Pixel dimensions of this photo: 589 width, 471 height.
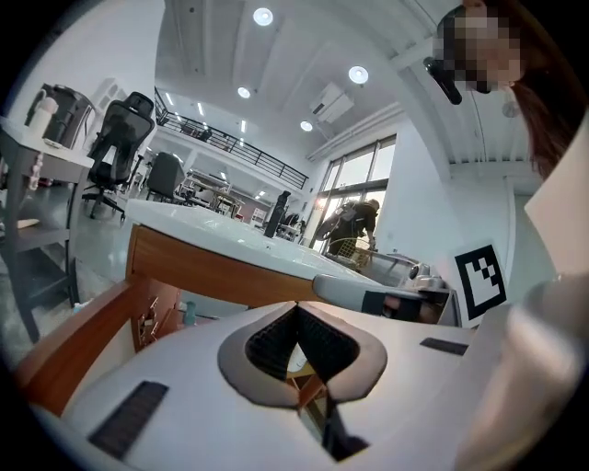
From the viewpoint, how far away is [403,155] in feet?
7.852

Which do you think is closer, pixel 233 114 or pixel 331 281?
pixel 331 281

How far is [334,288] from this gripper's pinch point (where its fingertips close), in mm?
31

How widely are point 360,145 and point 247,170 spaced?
449.8 cm

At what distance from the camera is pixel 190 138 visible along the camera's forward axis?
410.5cm

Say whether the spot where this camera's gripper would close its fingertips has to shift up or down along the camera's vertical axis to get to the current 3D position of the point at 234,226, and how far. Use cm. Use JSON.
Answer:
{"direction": "up", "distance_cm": 7.4}

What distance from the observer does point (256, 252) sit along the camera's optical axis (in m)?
0.203

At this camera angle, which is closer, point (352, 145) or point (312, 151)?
point (352, 145)

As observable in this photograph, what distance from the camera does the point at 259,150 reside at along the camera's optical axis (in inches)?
218.39

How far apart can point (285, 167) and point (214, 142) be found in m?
3.394

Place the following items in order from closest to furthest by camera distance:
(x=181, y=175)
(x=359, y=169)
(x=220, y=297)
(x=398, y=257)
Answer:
(x=220, y=297) → (x=181, y=175) → (x=398, y=257) → (x=359, y=169)

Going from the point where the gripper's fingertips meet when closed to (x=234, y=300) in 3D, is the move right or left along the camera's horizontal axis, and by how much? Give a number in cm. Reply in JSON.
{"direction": "left", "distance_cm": 10.6}

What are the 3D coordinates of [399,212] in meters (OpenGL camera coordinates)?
(1.942, 0.369, -2.221)

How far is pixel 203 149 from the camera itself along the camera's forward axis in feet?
14.773

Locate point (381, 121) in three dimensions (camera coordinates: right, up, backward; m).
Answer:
(2.500, 3.232, -3.012)

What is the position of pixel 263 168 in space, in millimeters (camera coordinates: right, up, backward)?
(-1359, 2753, -5589)

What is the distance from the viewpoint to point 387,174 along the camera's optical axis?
3017mm

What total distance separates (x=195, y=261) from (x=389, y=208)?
3.083 meters

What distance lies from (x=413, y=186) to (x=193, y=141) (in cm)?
716.5

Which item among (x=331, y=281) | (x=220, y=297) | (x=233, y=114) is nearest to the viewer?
(x=331, y=281)

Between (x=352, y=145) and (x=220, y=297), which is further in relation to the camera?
(x=352, y=145)

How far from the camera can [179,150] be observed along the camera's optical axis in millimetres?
4437

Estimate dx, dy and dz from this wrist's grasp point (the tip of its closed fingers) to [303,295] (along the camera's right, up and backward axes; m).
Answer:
(0.007, -0.067, -0.141)

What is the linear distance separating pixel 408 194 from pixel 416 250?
1089mm

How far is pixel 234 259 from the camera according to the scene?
0.631 feet

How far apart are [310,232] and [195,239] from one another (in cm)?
521.5

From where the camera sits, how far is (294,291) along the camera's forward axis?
242 mm
